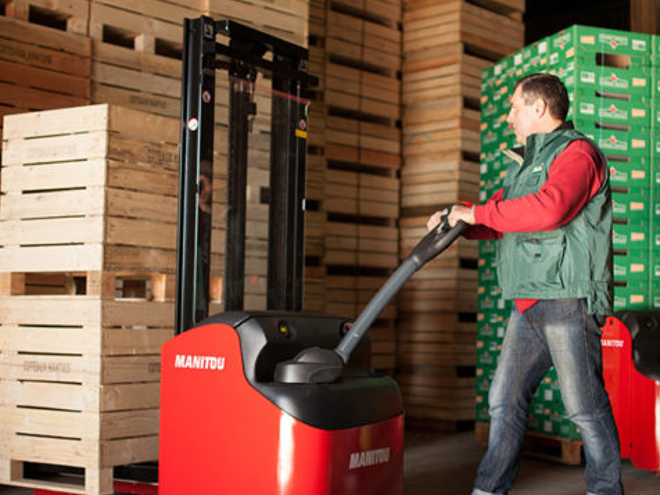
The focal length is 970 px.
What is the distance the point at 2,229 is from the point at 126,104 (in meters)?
1.58

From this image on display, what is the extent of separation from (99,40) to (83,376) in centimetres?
252

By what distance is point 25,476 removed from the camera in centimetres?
509

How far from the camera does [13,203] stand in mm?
5073

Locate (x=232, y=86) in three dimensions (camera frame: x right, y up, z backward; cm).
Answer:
(-47, 77, -475)

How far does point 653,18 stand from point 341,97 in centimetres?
303

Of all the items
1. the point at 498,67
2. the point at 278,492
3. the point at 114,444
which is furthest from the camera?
the point at 498,67

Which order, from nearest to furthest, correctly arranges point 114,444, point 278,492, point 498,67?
point 278,492 < point 114,444 < point 498,67

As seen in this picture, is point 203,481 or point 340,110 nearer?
point 203,481

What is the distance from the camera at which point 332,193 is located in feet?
28.5

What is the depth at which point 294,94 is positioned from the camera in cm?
516

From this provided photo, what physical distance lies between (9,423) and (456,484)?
254 centimetres

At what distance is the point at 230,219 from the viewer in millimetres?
4694

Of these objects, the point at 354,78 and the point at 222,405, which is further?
the point at 354,78

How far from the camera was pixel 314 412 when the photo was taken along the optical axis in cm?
395

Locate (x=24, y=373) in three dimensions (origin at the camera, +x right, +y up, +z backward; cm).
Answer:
(-154, -64, -495)

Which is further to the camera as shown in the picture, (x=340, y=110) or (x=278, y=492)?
(x=340, y=110)

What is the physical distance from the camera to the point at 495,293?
7411 millimetres

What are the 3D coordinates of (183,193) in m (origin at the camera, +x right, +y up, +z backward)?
(-0.67, 0.25, -4.51)

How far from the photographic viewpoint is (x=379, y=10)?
9090 millimetres

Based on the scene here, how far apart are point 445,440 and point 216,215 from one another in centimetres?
346

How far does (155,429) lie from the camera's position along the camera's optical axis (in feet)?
16.1

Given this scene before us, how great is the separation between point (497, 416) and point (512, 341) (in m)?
0.35
